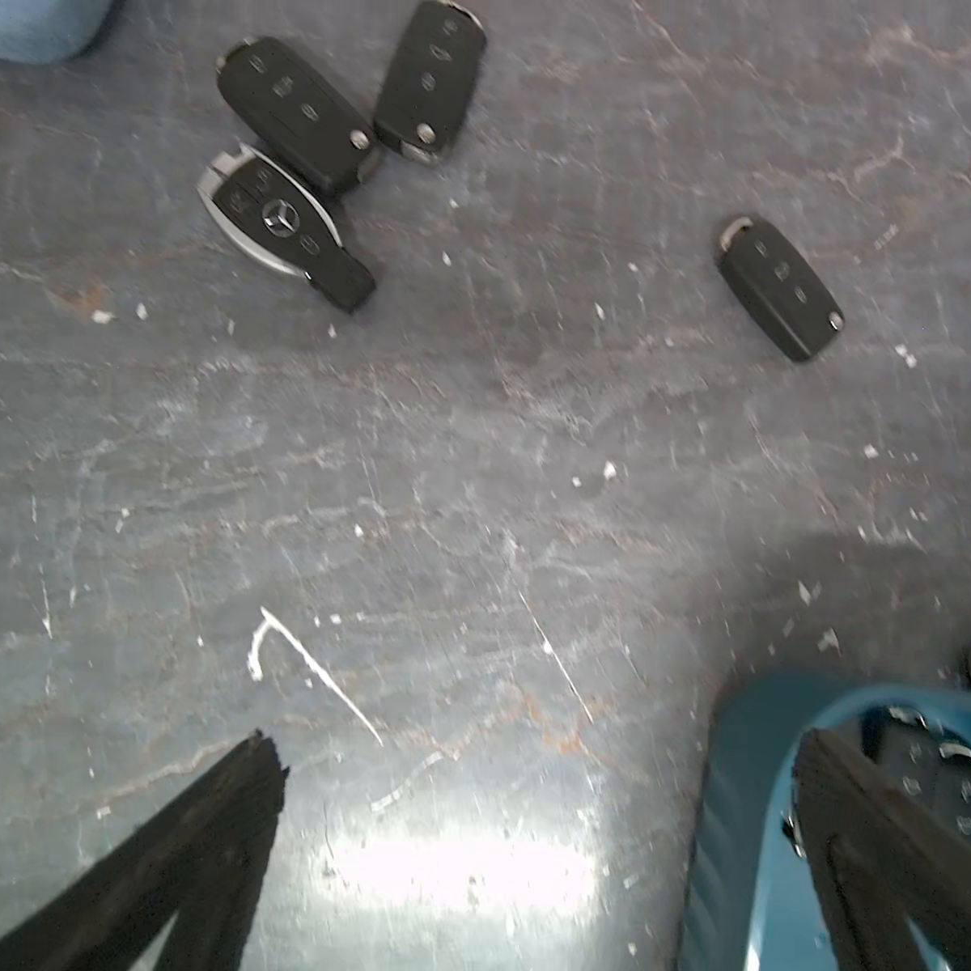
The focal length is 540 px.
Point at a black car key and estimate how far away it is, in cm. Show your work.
Position in the image: (780, 291)
Opposite edges: (728, 226), (825, 346)
Span in pixels = sqrt((825 - 728)^2 + (346 - 226)^2) = 154 px
Physical span ≈ 7.0 cm
Distance = focal length * physical span / span in pixels = 540 * 7.0 / 154 = 24.5 cm
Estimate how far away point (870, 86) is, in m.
0.291
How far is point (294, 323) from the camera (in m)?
0.230
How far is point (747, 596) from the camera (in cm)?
25.6
